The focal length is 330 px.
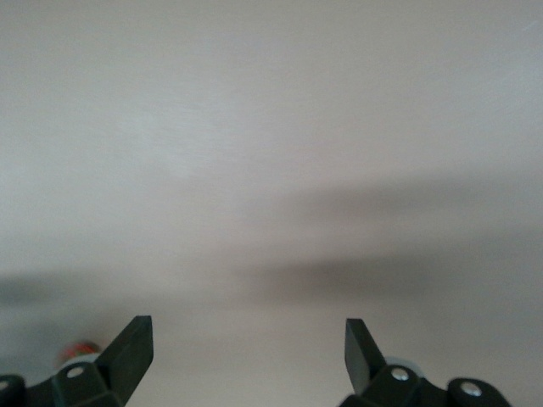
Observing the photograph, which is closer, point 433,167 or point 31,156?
point 433,167

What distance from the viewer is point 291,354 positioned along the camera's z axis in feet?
0.988

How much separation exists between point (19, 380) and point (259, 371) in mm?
237

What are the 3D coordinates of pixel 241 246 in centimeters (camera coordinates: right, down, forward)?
(-2.8, 3.7, 29.0)

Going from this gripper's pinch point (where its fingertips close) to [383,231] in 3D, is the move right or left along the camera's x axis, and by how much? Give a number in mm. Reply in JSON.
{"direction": "right", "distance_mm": 105}

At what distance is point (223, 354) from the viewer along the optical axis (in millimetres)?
305

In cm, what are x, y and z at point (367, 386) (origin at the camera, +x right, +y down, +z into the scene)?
(3.0, 5.8, 10.4)

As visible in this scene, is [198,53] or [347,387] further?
[347,387]

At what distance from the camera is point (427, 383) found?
10.6 centimetres

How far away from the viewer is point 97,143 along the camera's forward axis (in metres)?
0.285

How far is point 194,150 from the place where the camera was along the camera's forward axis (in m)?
0.280

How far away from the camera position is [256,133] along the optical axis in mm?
275

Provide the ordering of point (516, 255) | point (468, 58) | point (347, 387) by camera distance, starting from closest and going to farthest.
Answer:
point (468, 58) → point (516, 255) → point (347, 387)

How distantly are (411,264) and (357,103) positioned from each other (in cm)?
14.5

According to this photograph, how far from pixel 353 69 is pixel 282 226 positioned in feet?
0.465

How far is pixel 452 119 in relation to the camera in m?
0.263

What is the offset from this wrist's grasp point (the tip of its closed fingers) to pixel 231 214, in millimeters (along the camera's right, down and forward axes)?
(-26, -51, 122)

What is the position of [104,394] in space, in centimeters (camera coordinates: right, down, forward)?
(-4.7, 5.3, 9.0)

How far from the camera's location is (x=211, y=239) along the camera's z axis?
29.0 cm

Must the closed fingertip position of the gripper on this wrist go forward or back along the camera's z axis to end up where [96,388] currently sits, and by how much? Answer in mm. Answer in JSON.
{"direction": "back", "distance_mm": 66}

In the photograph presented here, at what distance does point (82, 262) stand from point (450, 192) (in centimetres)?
33.1

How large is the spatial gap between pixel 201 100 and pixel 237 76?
3.6cm

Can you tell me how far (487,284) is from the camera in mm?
280

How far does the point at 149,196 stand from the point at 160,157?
3.6 centimetres

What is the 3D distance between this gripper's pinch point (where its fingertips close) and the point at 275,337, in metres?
0.150

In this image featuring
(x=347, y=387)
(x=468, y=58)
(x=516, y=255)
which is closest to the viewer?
(x=468, y=58)
